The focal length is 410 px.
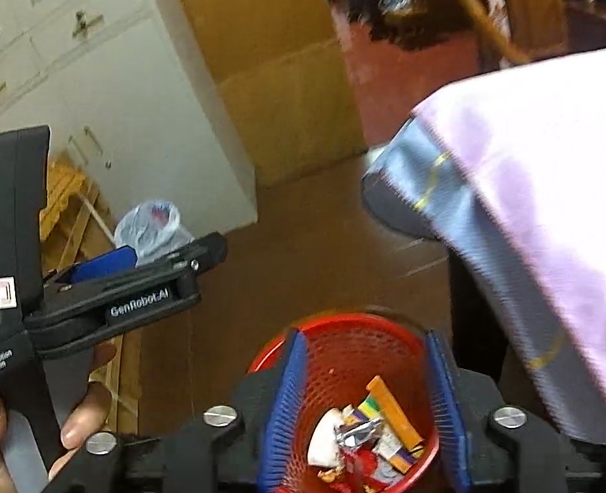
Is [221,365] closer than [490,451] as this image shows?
No

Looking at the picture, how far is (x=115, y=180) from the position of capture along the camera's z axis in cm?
128.0

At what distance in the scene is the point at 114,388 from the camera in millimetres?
1010

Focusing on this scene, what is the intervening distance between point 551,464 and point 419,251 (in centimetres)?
119.8

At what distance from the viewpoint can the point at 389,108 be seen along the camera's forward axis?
82.75 inches

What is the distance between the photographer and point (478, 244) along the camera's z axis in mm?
227

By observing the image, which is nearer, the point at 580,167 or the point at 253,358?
the point at 580,167

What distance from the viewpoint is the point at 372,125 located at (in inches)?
79.48

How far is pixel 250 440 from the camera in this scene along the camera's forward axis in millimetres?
77

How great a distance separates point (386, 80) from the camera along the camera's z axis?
2377 millimetres

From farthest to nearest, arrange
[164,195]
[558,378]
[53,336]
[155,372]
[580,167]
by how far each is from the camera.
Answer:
[164,195]
[155,372]
[580,167]
[558,378]
[53,336]

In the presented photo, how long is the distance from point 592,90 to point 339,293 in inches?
38.89

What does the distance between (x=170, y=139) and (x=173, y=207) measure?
0.231 metres

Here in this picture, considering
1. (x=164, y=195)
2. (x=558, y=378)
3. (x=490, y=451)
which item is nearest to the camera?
(x=490, y=451)

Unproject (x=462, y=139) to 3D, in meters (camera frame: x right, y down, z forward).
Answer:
(0.107, -0.073, 0.253)

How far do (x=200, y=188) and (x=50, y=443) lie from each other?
4.220ft

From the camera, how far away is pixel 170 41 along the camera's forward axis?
40.46 inches

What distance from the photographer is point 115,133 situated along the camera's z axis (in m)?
1.170

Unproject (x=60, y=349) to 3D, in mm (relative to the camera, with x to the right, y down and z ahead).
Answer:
(-108, 44, 150)

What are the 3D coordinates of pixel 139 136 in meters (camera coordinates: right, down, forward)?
(-0.540, -0.346, 1.203)

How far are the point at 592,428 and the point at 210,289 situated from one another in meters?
1.300

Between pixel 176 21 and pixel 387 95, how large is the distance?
1.431 meters

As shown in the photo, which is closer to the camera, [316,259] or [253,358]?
[253,358]
